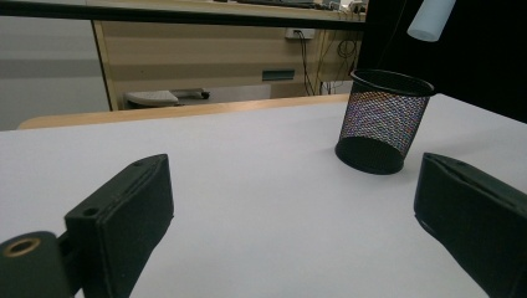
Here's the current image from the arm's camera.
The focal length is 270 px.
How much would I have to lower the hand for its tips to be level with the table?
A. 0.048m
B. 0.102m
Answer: B
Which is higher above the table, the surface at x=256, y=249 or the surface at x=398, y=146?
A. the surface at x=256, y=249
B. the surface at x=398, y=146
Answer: B
